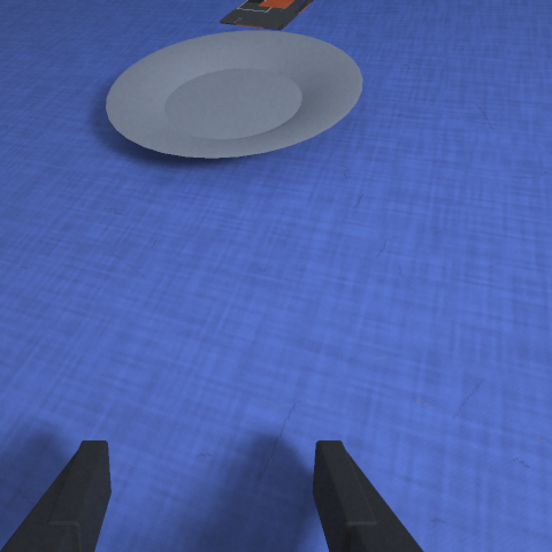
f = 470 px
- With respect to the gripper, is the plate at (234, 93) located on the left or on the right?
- Right
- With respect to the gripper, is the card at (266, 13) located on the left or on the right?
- Right
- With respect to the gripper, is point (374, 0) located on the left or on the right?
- Right
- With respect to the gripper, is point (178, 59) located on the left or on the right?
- Left
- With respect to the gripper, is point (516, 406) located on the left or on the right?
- Right
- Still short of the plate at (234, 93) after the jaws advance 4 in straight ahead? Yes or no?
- Yes
